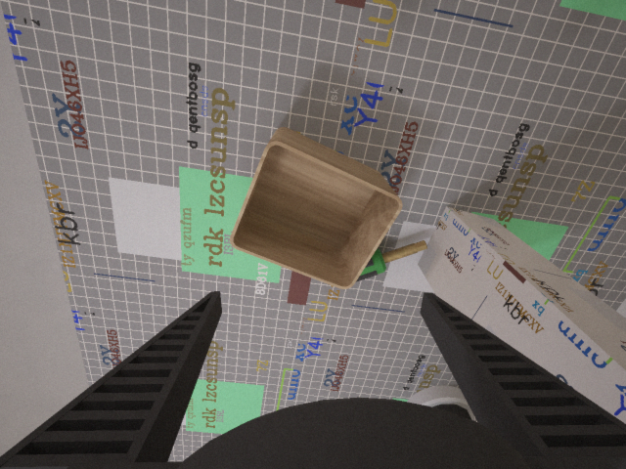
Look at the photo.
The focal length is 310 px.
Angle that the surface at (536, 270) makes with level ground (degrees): 90
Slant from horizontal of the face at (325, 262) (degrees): 90
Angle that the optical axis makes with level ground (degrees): 63
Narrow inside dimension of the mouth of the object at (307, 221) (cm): 8.2
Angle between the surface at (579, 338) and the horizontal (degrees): 90
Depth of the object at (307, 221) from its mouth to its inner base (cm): 6.5
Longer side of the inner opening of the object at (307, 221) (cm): 9.9
